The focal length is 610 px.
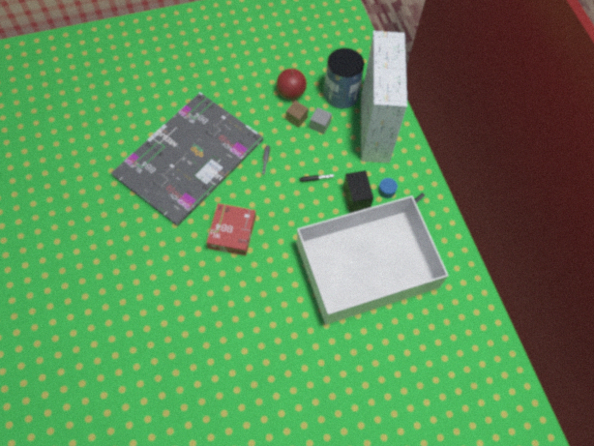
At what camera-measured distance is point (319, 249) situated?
1142mm

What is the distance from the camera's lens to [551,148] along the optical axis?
124.4 cm

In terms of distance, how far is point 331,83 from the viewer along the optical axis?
48.14 inches

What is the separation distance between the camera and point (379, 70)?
108.6 cm

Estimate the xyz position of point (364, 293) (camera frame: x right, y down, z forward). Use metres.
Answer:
(0.123, 0.129, 1.106)

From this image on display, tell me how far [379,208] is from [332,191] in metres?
0.119

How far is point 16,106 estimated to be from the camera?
1.266m

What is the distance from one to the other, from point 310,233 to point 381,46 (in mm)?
364

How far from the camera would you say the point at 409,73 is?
6.149 feet

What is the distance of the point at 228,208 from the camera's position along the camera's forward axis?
1144 millimetres

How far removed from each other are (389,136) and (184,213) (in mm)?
411

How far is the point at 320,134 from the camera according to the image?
125.4 cm

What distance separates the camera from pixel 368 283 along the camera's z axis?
111.4 cm

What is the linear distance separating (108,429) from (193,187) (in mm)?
453

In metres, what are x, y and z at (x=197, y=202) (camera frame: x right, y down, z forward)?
(-0.187, -0.038, 1.169)

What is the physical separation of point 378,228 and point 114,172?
51.7cm

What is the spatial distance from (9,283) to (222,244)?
1.248 feet

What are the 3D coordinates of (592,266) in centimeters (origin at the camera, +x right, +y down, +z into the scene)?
(60.2, 8.8, 121.2)
